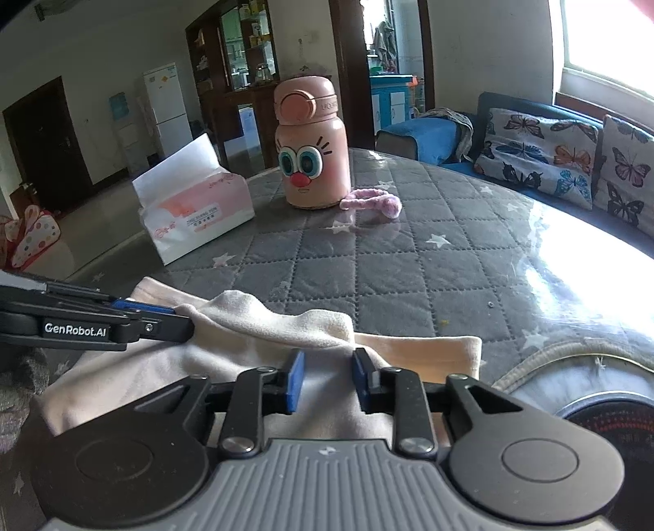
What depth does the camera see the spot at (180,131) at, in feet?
11.5 ft
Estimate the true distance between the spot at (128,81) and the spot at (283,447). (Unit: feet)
16.4 ft
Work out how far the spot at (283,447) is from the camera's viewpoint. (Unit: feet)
0.2 ft
